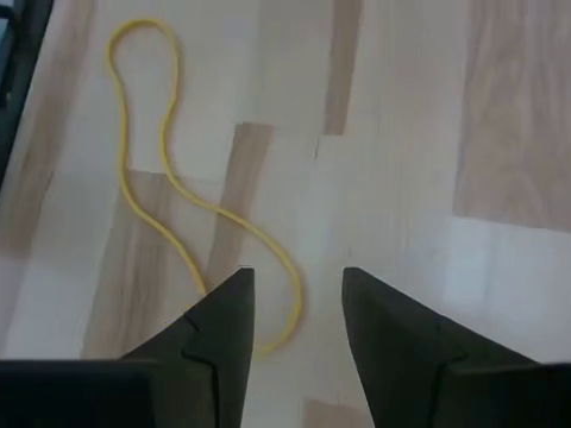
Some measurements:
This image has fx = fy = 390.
the spot at 299,123 / the spot at 336,74 distance (centimetres) = 2.6
viewer distance to the spot at 381,327 (centimetres) = 8.1
est. distance the spot at 381,327 to the spot at 330,356 (centimetres) = 6.6
depth at the spot at 255,190 (centimetres) = 15.3
lens-to-spot at 336,74 distance (centimetres) = 16.0
